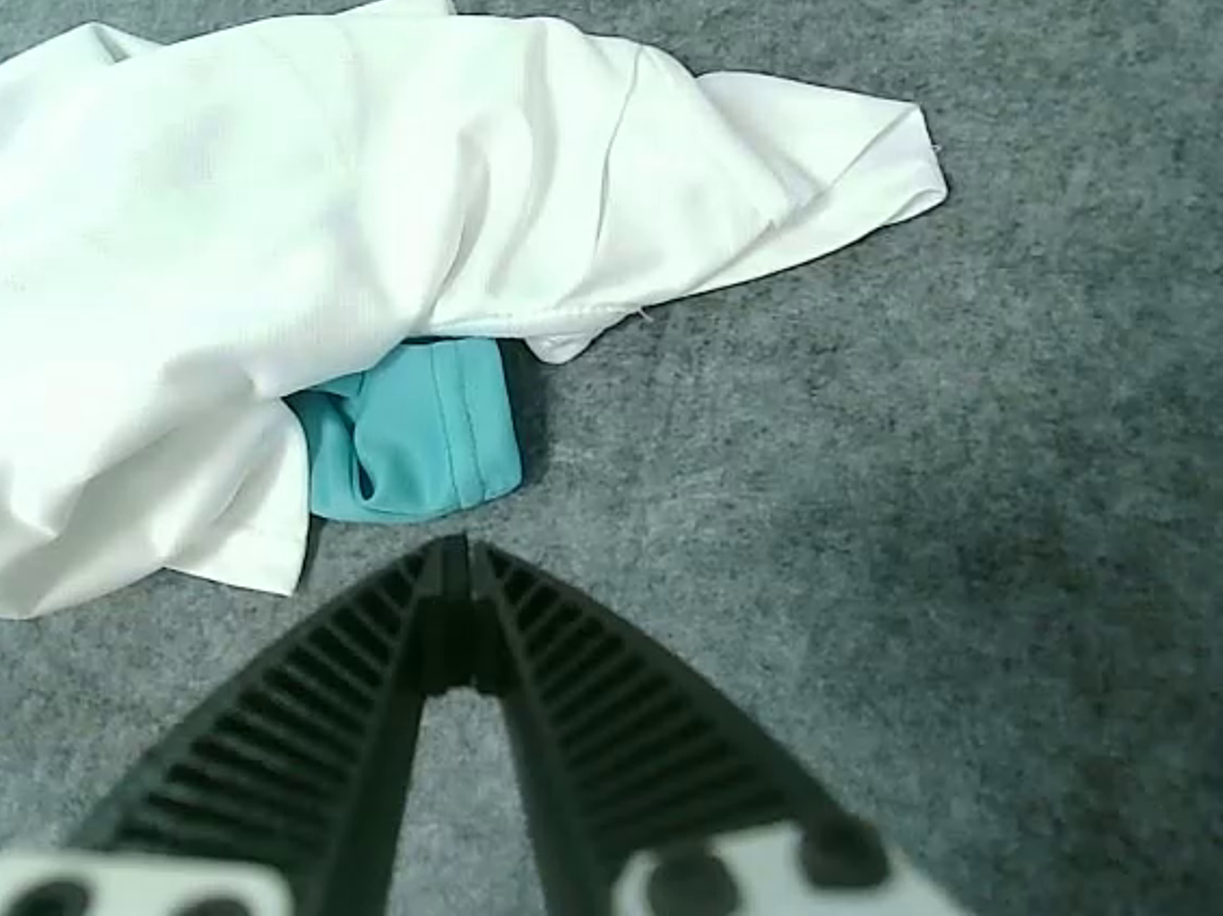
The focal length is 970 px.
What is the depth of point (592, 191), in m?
0.249
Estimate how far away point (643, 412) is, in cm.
25.6
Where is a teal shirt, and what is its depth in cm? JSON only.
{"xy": [418, 429], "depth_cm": 25.2}
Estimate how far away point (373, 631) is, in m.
0.111
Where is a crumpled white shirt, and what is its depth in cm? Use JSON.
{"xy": [230, 245], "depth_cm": 24.4}
